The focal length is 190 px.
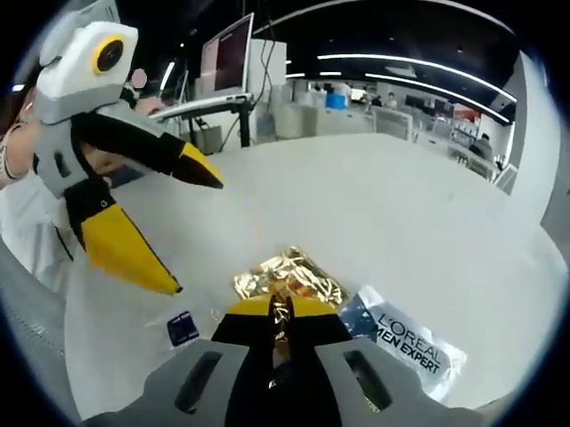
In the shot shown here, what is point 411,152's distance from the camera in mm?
513

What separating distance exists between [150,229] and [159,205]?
0.06 meters

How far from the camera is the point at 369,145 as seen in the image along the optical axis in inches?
20.48

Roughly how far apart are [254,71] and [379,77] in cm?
308.0

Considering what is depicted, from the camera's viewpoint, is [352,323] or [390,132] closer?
[352,323]

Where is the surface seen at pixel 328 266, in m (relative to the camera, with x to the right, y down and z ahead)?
(0.038, 0.043, 0.149)

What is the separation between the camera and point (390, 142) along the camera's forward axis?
0.60 meters

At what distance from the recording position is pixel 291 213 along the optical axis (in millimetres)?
212

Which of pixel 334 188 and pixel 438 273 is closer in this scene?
pixel 438 273

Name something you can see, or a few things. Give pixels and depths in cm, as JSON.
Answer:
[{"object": "smooth matt white table", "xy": [374, 213], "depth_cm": 21.1}, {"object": "stand", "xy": [244, 123], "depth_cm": 58.3}]

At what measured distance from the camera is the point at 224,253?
6.31 inches

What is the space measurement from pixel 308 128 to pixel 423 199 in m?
3.11

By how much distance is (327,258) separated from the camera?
0.16 meters

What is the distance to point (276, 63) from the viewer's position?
3332 mm

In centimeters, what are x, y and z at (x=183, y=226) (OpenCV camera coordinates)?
(-11.0, 1.3, 19.1)

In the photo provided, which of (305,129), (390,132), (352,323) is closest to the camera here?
(352,323)

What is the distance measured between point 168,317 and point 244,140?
0.62m

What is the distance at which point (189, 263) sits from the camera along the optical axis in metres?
0.15
